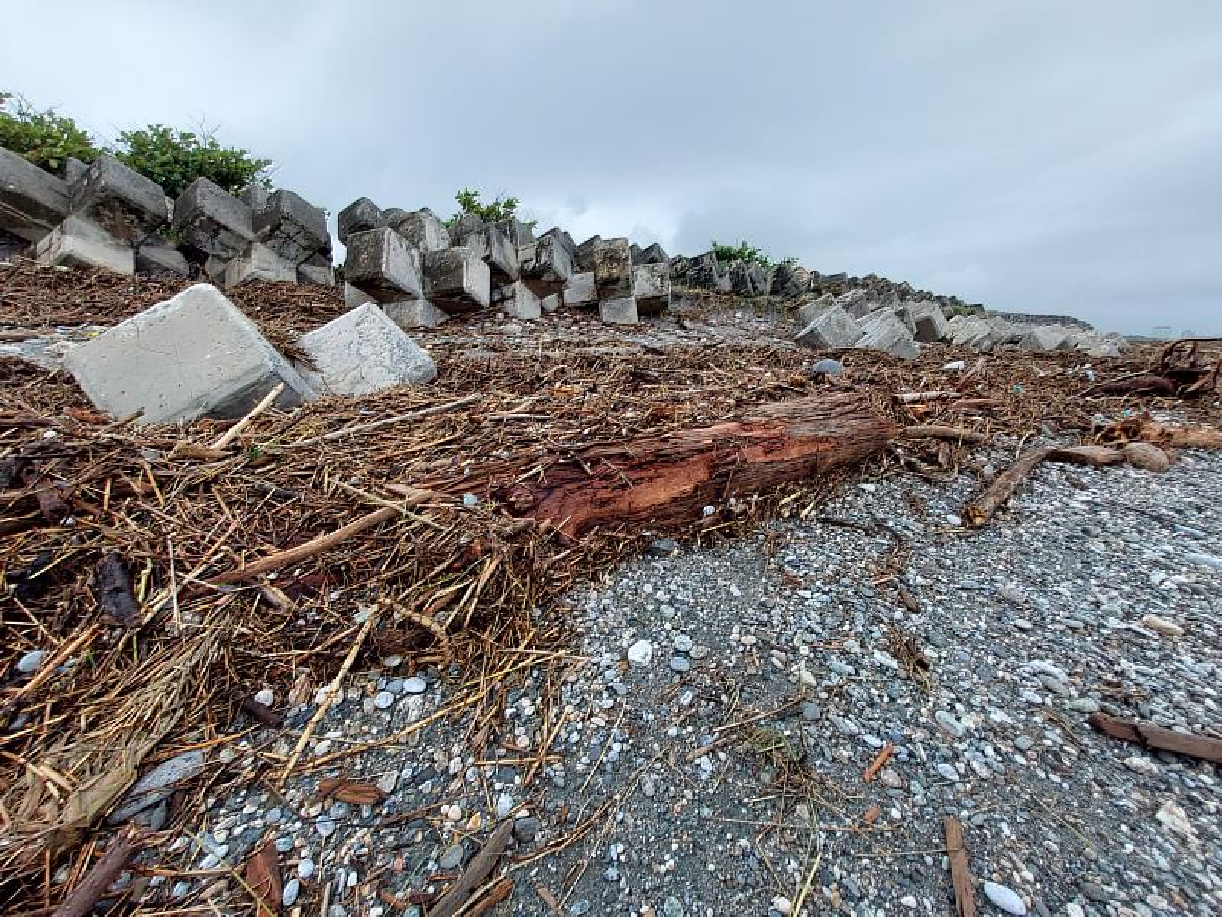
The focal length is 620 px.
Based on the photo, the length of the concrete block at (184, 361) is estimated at 4.7 feet.
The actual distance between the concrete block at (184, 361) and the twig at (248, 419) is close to 2.6 feet.
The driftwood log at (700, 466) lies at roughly 11.8 feet from the camera.
